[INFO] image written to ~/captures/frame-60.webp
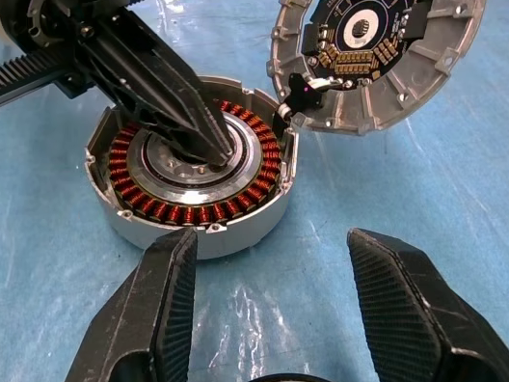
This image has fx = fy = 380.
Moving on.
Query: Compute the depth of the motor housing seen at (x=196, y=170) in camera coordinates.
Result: About 16.0 cm.
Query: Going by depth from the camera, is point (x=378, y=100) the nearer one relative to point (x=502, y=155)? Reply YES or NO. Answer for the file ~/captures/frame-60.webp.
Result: YES
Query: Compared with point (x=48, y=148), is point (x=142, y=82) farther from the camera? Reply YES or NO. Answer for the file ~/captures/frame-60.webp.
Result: NO
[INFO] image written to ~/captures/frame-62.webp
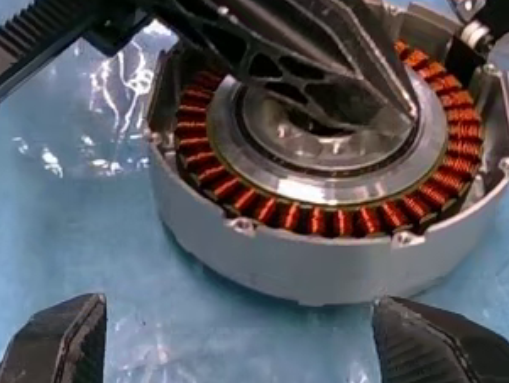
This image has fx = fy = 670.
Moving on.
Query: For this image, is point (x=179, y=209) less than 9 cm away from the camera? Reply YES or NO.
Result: NO
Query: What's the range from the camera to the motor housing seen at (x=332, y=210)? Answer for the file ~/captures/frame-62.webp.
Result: Roughly 15.6 cm.
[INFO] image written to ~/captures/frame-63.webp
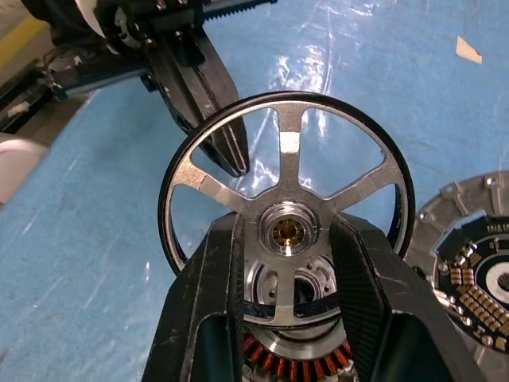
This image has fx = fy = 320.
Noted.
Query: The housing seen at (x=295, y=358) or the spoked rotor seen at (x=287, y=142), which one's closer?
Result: That would be the spoked rotor.
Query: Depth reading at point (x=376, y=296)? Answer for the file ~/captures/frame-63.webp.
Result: Somewhere near 6.2 cm.
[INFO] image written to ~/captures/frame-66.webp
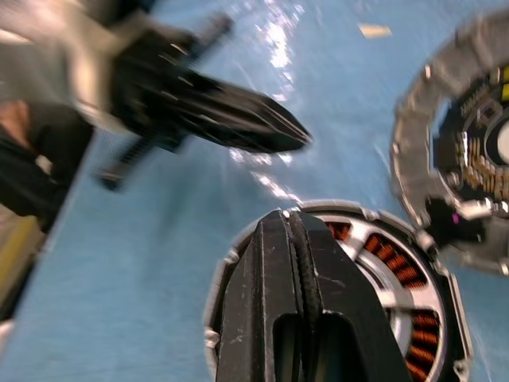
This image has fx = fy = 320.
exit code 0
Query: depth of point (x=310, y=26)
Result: About 35.5 cm.
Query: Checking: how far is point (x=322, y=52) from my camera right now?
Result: It's about 31.4 cm away.
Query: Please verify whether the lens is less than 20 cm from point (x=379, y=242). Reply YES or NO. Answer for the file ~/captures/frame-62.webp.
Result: YES
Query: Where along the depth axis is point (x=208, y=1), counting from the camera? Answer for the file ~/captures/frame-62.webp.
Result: The camera is 15.0 cm from point (x=208, y=1).
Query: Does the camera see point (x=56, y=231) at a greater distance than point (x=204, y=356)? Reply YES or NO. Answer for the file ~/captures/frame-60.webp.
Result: YES
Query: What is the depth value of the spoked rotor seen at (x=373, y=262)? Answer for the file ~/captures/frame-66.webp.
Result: Around 12.9 cm.
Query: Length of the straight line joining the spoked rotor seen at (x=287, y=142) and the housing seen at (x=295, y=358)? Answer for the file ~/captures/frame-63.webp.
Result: It's about 10.3 cm.
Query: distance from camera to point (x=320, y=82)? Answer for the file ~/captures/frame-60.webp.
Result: Roughly 17.3 cm from the viewpoint.
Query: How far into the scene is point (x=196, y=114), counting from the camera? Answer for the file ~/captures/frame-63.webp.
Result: Maybe 13.4 cm.
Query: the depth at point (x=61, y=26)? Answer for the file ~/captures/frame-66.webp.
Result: About 13.4 cm from the camera.
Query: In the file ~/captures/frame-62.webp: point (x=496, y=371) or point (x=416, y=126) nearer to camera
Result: The nearer one is point (x=496, y=371).
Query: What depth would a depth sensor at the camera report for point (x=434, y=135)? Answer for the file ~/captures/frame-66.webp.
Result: It's roughly 12.3 cm from the lens.
